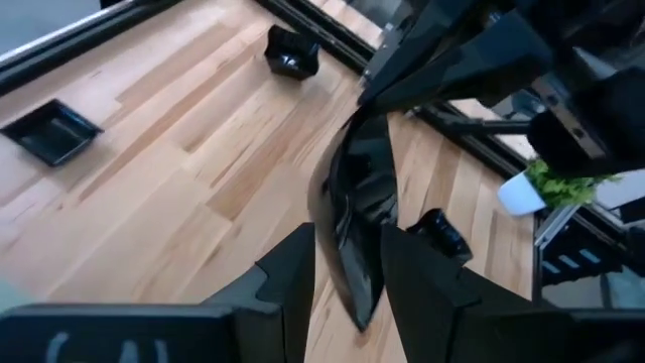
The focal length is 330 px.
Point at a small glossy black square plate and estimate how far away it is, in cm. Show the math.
Pixel: (52, 131)
Edges: (34, 155), (67, 107)
Size in the image = sqrt((67 - 34)**2 + (155 - 107)**2) = 58 px
True size ~ 6.2 cm
Distance = focal length * true size / size in the image = 330 * 6.2 / 58 = 35.3 cm
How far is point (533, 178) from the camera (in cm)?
53.0
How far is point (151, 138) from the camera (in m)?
0.388
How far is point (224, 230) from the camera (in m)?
0.372
